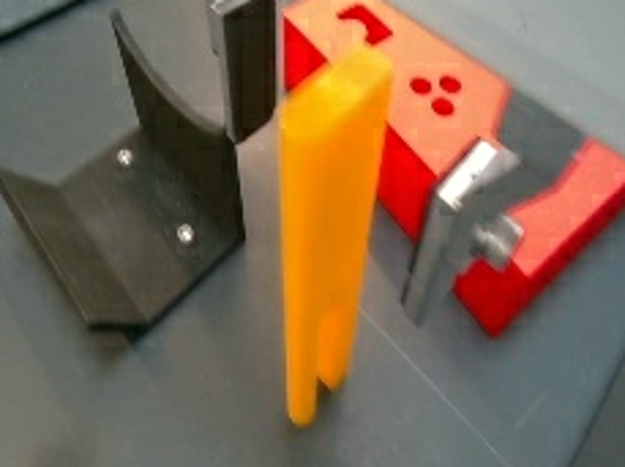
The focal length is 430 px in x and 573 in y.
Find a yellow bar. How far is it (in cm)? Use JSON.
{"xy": [334, 126], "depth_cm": 11.6}
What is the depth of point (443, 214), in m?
0.103
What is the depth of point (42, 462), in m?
0.223
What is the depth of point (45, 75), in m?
0.368
